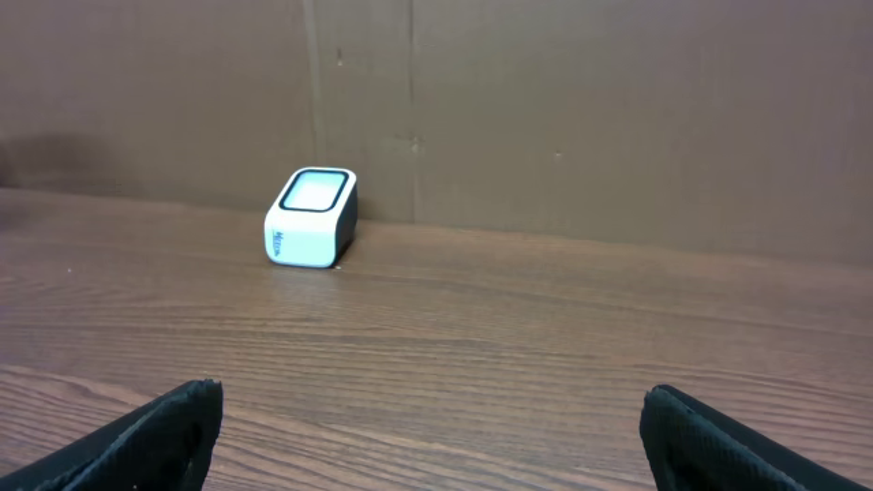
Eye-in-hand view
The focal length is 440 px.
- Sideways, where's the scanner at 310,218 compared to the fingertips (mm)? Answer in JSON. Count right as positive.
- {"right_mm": -144}
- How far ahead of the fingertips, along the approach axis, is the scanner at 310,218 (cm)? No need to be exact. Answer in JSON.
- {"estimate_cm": 40}
